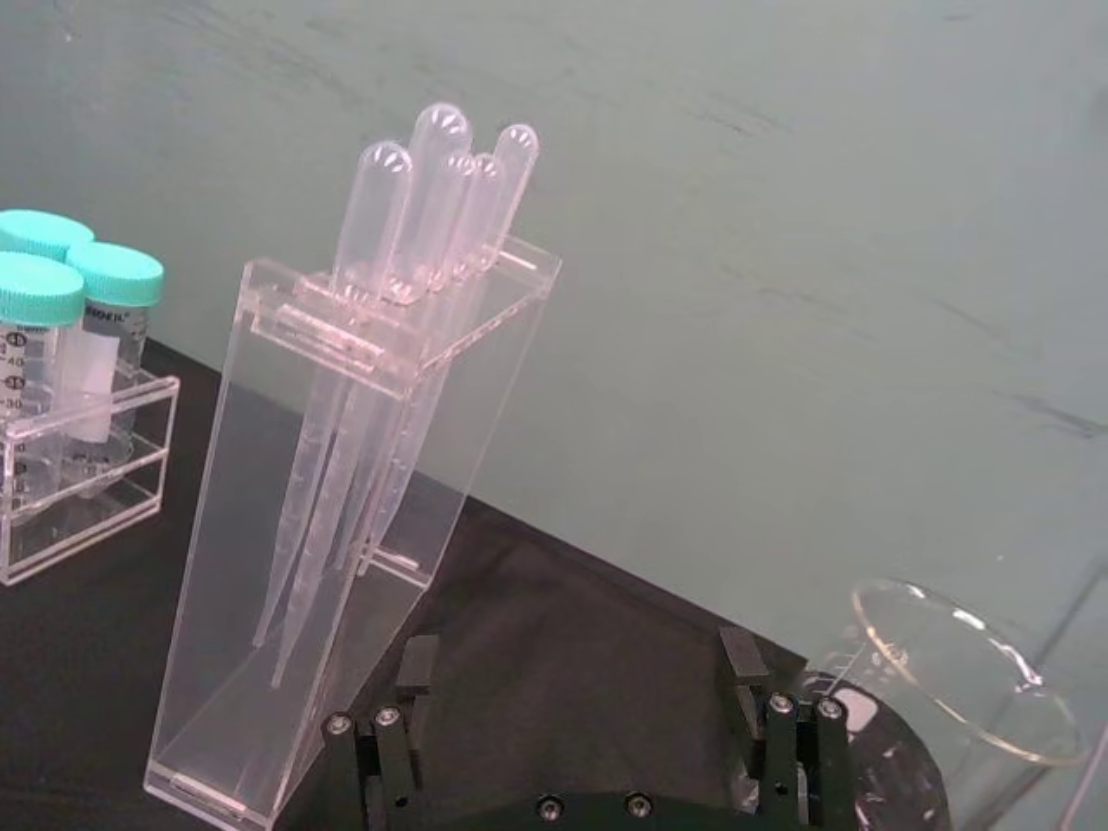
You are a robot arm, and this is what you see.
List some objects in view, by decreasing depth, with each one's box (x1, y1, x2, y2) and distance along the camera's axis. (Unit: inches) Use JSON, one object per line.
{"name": "clear acrylic pipette holder", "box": [0, 370, 180, 585], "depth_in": 11.1}
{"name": "clear glass beaker", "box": [802, 580, 1085, 831], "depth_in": 9.5}
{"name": "plastic transfer pipette", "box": [369, 125, 538, 552], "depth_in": 8.8}
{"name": "clear acrylic pipette holder", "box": [145, 239, 559, 829], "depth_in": 6.8}
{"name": "plastic transfer pipette", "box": [274, 106, 471, 686], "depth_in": 6.6}
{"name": "plastic transfer pipette", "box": [254, 142, 412, 646], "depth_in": 6.2}

